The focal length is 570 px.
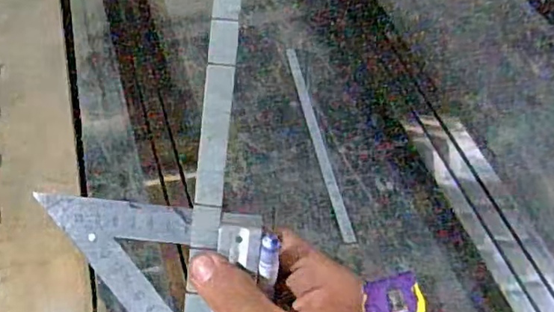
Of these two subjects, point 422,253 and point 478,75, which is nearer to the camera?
point 422,253

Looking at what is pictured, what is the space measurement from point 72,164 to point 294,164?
0.338m

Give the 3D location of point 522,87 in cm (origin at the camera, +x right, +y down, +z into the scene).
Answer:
(38.2, -10.7, 95.8)

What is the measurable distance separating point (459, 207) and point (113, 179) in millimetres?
483

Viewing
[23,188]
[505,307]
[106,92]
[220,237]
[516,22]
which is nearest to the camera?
[220,237]

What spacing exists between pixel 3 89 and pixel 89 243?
28.78 inches

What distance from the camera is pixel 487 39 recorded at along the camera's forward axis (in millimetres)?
1038

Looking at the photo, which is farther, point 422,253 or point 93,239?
point 422,253

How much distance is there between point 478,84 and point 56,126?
679 millimetres

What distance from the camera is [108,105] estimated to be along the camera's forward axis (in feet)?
3.005

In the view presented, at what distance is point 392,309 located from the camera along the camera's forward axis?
0.692m

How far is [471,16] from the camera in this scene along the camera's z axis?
1.099m

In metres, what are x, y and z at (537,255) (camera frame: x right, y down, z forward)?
(0.323, 0.127, 0.756)

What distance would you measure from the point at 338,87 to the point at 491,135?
0.241 m

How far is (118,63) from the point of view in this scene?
3.195 feet

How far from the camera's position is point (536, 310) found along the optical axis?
70.4 cm

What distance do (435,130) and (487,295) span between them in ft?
0.816

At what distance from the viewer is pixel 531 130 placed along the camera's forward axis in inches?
35.58

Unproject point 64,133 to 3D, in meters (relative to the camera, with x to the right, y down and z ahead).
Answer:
(-0.340, -0.036, 0.880)

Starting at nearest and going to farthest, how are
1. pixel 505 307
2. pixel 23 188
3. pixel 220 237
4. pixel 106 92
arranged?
pixel 220 237, pixel 505 307, pixel 23 188, pixel 106 92

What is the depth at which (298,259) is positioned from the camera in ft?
1.014

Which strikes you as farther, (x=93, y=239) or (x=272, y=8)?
(x=272, y=8)

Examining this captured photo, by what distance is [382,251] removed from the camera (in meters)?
0.777
